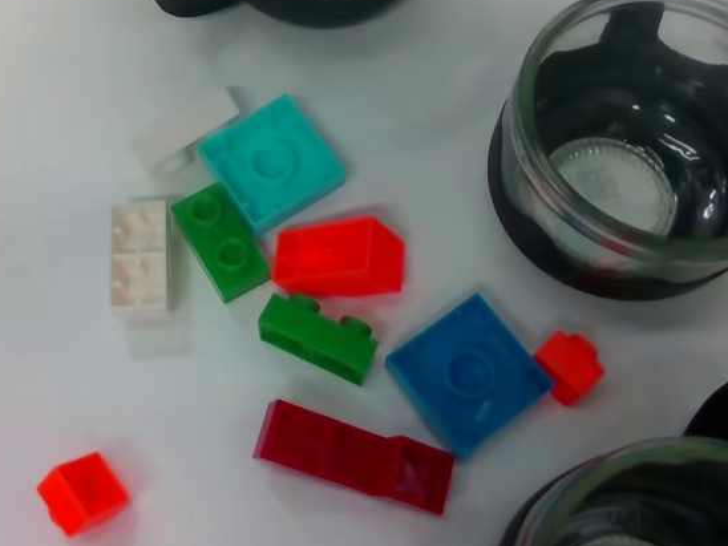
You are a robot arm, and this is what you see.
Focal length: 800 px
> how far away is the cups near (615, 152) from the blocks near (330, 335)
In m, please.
The estimated distance from the cups near (615, 152) to the blocks near (330, 335) is 0.105 m.
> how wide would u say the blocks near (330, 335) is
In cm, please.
Side to side, the width of the blocks near (330, 335) is about 1.3 cm.
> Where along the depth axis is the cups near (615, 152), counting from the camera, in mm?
Relative to the camera, the cups near (615, 152) sits at a depth of 242 mm.
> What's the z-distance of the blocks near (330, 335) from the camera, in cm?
The depth of the blocks near (330, 335) is 21.2 cm.
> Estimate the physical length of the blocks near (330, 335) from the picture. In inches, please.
The span of the blocks near (330, 335) along its longest direction is 1.2 in.
